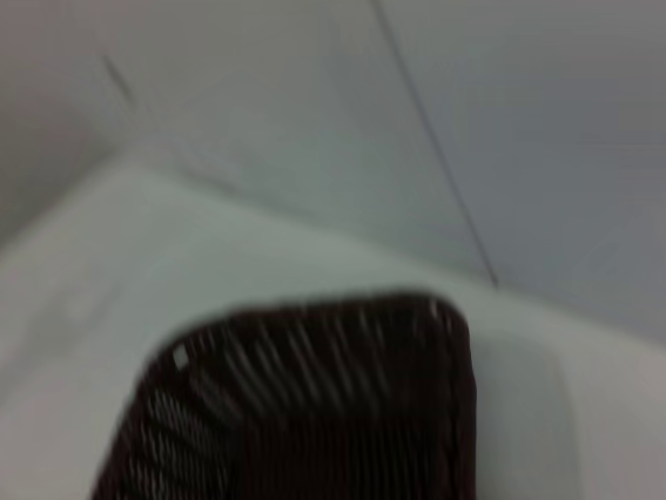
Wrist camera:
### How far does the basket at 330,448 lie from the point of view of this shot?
approximately 50.8cm

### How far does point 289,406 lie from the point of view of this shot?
approximately 53.8cm

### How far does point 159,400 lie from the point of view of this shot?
approximately 49.8cm

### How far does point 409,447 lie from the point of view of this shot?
approximately 48.3cm

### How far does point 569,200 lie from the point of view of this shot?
approximately 41.8cm

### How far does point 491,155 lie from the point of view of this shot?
approximately 43.3cm

